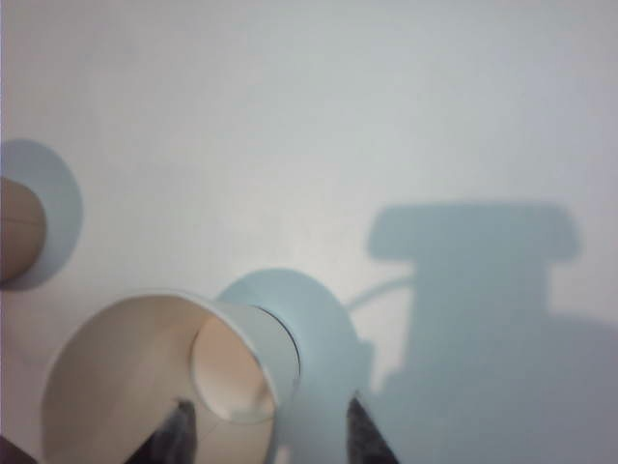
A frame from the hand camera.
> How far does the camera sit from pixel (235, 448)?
20.3 centimeters
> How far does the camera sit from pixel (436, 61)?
20.1 centimeters
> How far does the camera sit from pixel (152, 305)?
15.1 centimeters
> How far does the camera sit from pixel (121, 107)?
22.6 centimeters
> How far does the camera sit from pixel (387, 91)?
20.4 centimeters
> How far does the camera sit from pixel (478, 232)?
19.3 centimeters
